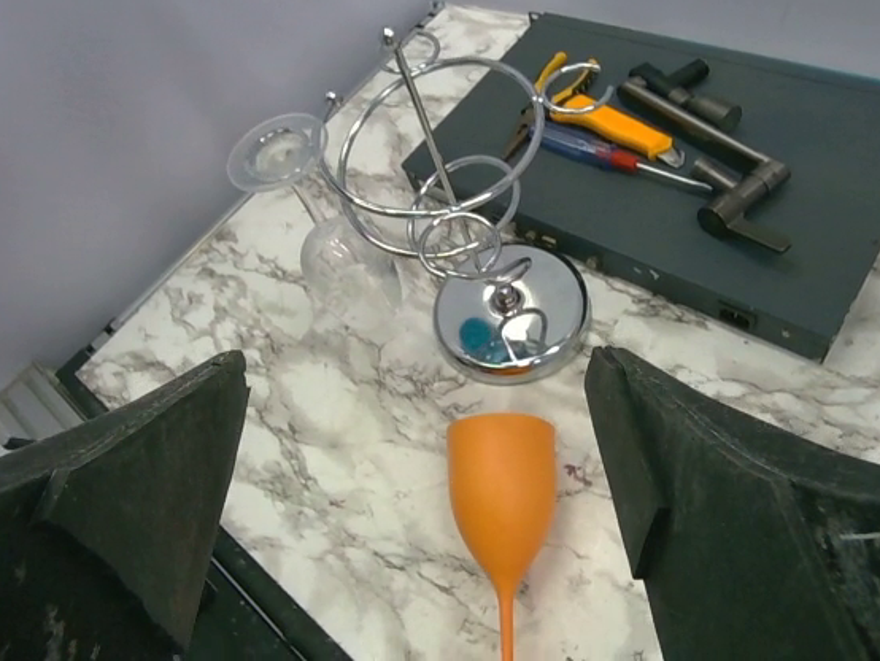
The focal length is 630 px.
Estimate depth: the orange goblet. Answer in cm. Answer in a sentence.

Seen from the camera, the orange goblet lies at a depth of 44.0 cm.

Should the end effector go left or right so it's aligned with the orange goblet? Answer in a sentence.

From the hand's current position, the orange goblet is to the right.

